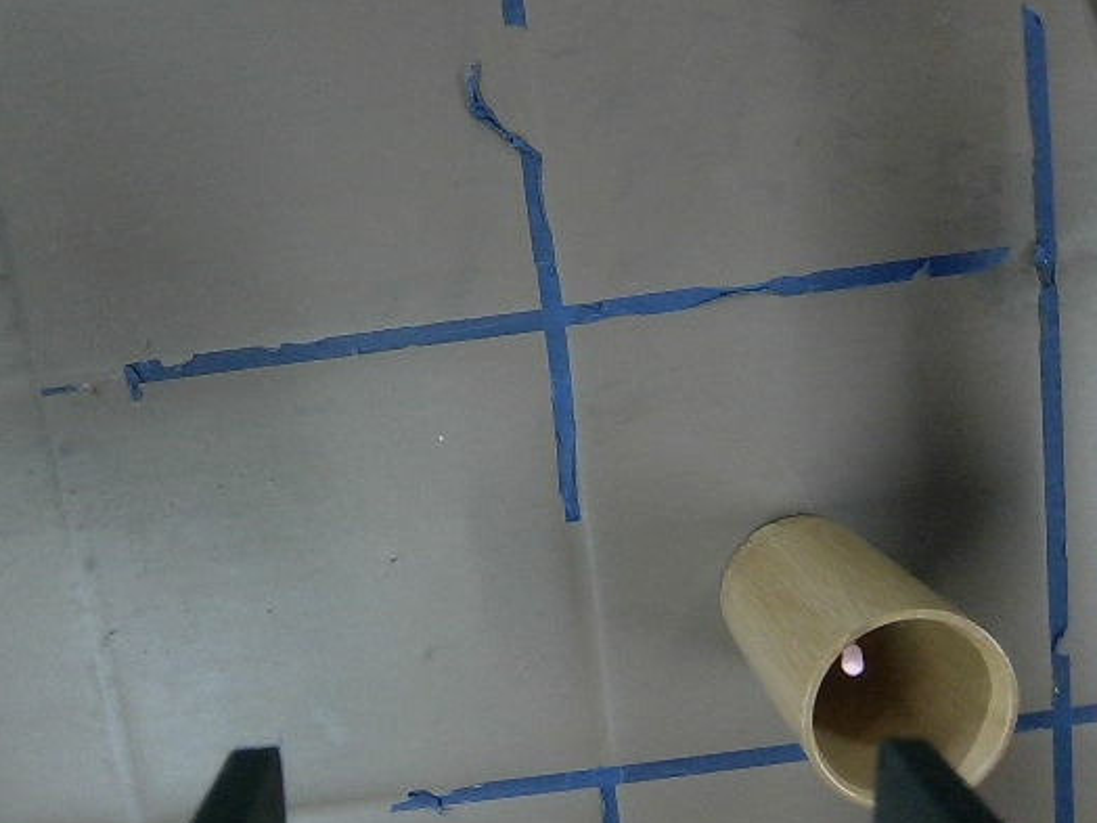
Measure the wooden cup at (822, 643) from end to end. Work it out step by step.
Physical size ≈ 14.1 cm
Opposite edges: (726, 572), (991, 770)
Apparent size = √((991 − 726)² + (770 − 572)²) = 331 px
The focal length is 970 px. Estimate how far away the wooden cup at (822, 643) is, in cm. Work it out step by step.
Distance from the camera = focal length × physical size ÷ apparent size = 970 × 14.1 ÷ 331 = 41.3 cm
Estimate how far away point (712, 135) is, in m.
0.450
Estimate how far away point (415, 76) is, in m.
0.445
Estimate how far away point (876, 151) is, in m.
0.452
